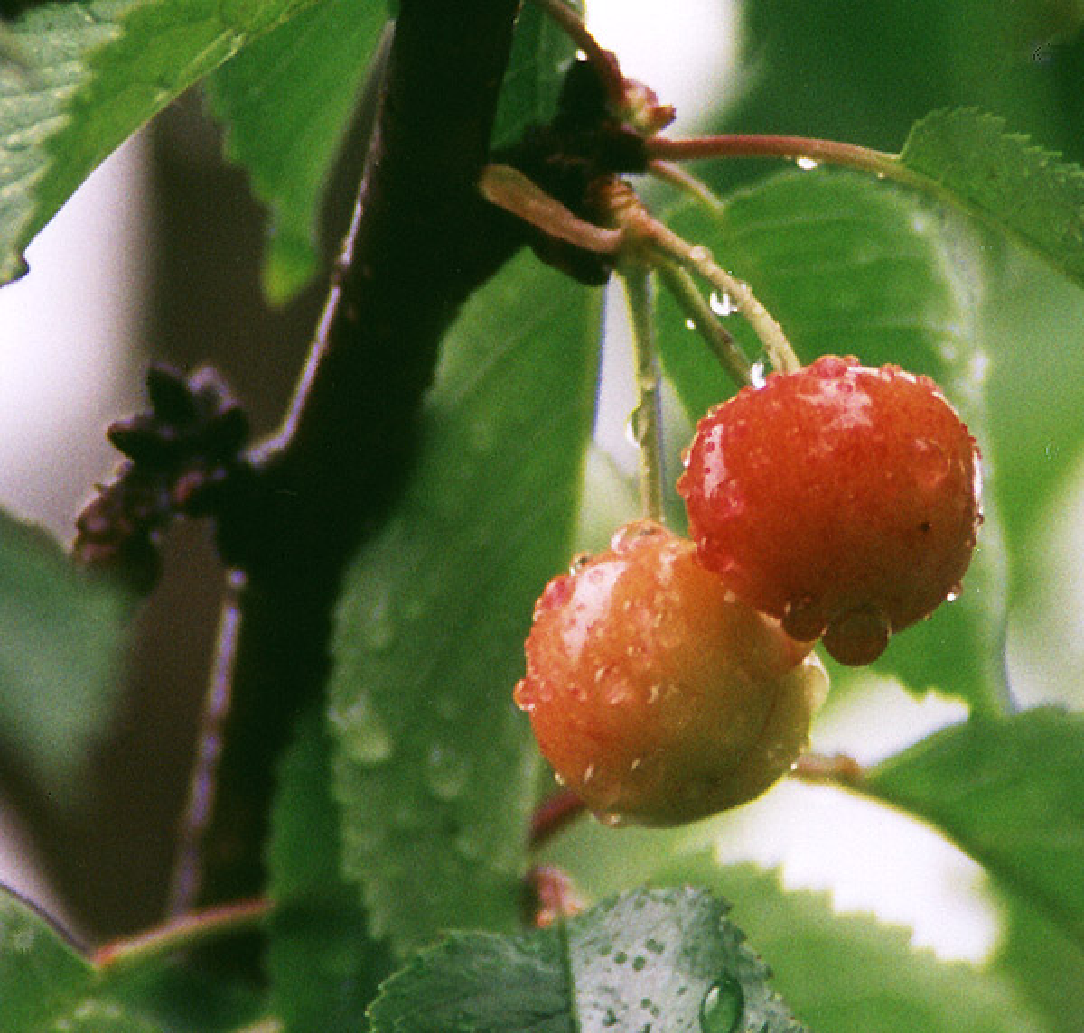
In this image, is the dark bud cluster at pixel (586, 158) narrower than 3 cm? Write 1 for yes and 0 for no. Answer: 1
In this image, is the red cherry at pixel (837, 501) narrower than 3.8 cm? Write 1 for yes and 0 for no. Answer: 1
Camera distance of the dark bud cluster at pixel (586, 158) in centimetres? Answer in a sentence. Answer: Its depth is about 15.3 cm.
